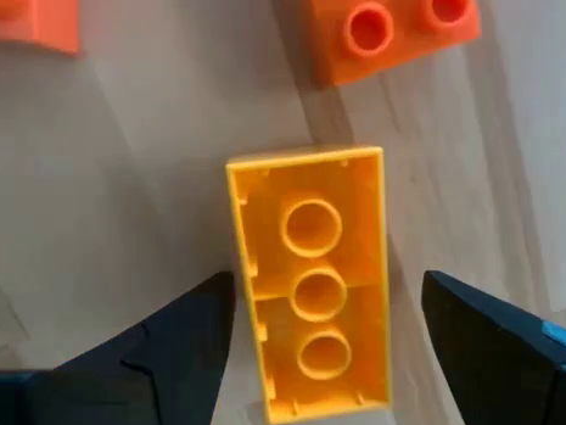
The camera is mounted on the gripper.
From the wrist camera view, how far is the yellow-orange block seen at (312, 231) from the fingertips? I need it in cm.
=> 2.9
